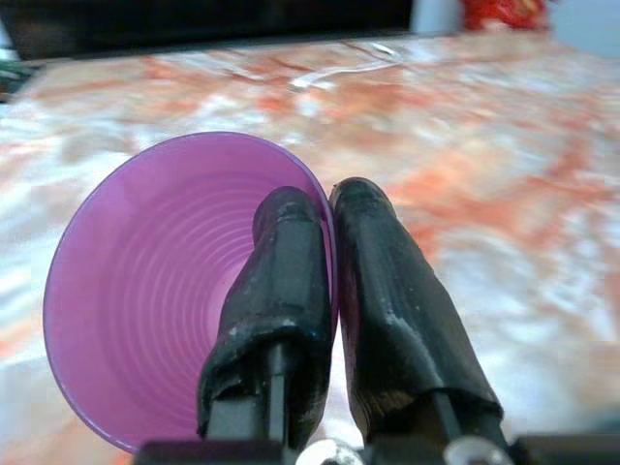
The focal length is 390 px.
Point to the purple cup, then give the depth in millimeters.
(155, 282), 123 mm
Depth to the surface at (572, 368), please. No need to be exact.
Around 223 mm.
